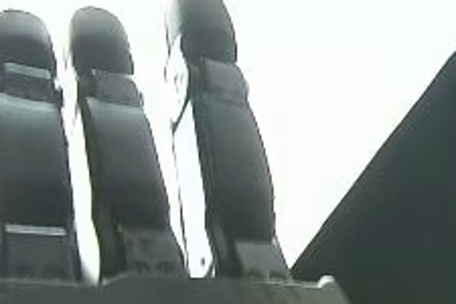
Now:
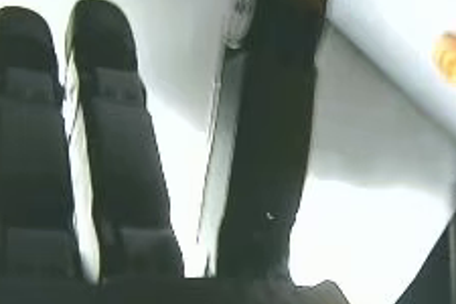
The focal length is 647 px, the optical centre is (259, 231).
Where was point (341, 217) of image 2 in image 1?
out of view
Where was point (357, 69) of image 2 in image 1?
out of view
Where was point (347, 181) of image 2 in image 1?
out of view
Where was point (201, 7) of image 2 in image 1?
out of view
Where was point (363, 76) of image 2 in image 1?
out of view
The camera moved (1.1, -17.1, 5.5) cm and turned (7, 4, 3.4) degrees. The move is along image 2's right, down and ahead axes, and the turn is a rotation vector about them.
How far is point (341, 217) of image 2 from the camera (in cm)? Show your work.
Match in image 1: out of view, so can't triangulate
Estimated depth ≈ 50.5 cm
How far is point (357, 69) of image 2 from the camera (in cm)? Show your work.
Match in image 1: out of view, so can't triangulate
Estimated depth ≈ 45.5 cm
